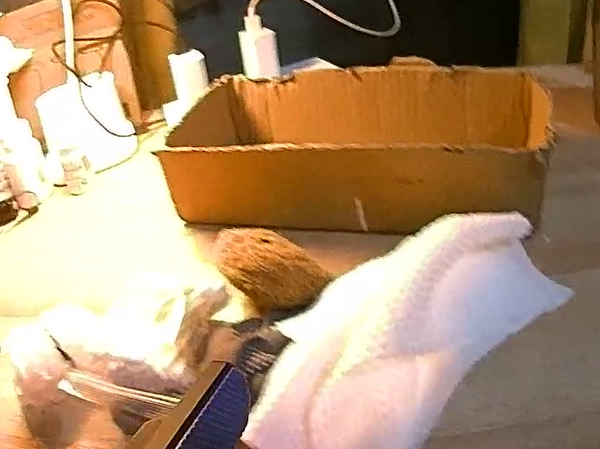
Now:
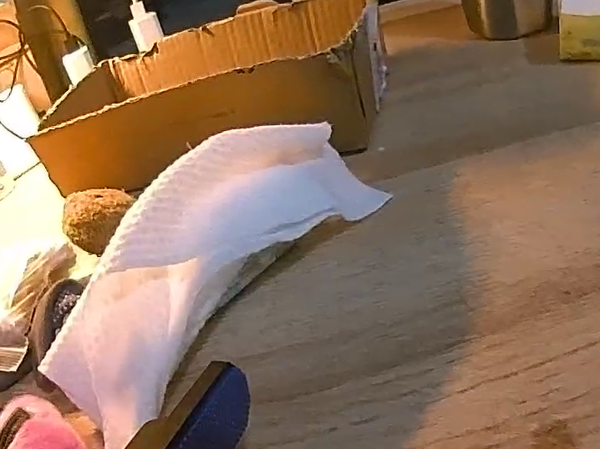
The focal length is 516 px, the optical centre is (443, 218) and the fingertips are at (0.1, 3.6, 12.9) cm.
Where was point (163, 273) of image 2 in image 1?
[415, 358]
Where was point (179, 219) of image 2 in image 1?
[429, 308]
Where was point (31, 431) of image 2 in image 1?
out of view
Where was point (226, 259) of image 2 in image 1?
[475, 349]
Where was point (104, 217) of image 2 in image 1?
[287, 270]
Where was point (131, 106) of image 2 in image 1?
[309, 153]
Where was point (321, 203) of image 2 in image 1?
[538, 301]
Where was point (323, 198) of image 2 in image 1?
[539, 296]
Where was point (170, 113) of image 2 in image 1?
[349, 169]
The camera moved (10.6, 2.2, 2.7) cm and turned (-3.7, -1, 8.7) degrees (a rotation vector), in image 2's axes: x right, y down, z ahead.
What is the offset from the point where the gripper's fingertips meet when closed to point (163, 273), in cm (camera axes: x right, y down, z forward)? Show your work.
Match in image 1: (415, 358)
Lens distortion: too large to triangulate
Estimated depth ≈ 17.3 cm
Right of the camera ≈ -10.5 cm
Down from the camera ≈ 2.1 cm
From the fingertips = (right, down, depth) - fingertips = (-10.5, 2.1, 17.3) - (0.1, 3.6, 12.9) = (-10.6, -1.5, 4.4) cm
Would closing now pinch that exact spot? no
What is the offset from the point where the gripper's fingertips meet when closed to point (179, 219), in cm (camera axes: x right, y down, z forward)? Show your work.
Match in image 1: (429, 308)
Lens distortion: too large to triangulate
Estimated depth ≈ 18.4 cm
Right of the camera ≈ -10.4 cm
Down from the camera ≈ 0.0 cm
From the fingertips = (right, down, depth) - fingertips = (-10.4, 0.0, 18.4) - (0.1, 3.6, 12.9) = (-10.5, -3.6, 5.5) cm
Would closing now pinch that exact spot? no
